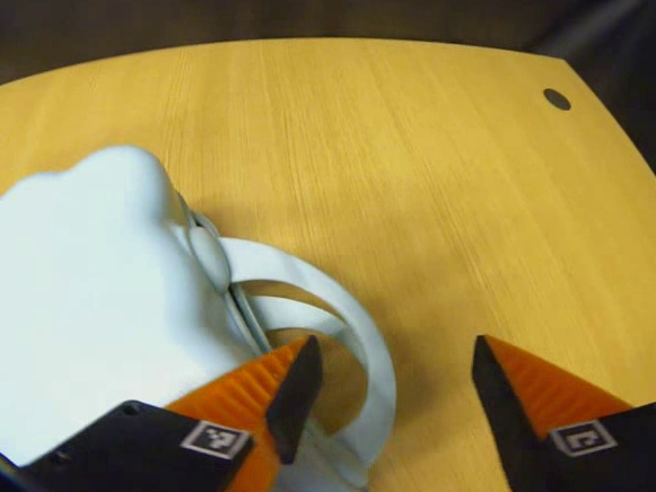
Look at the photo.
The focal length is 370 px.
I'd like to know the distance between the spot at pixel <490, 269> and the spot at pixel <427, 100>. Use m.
0.249 metres

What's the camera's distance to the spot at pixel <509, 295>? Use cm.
Maybe 29.4 centimetres.

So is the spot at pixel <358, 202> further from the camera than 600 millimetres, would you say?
no

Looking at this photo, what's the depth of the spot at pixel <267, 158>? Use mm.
Maybe 335 millimetres.

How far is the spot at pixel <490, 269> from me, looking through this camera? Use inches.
Estimated at 12.0 inches.

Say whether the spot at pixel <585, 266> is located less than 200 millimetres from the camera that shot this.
no

